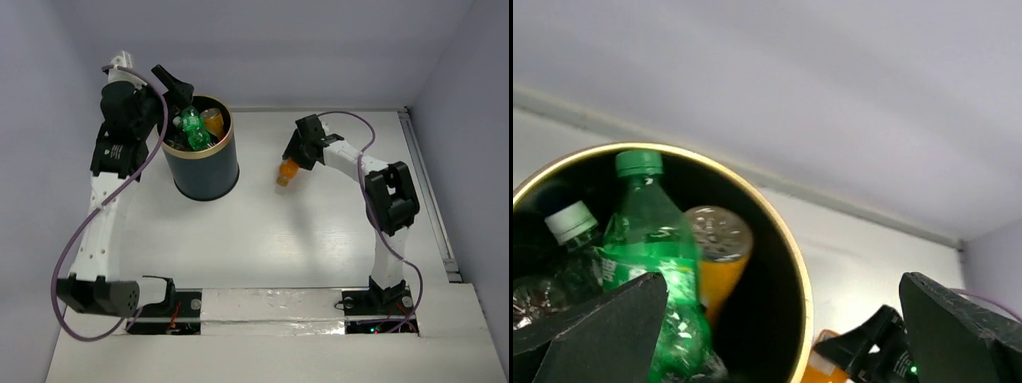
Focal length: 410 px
1. How far would the fingers have to move in a straight line to touch the green bottle at column 652, row 255?
[a] 14.4 cm
[b] 8.9 cm
a
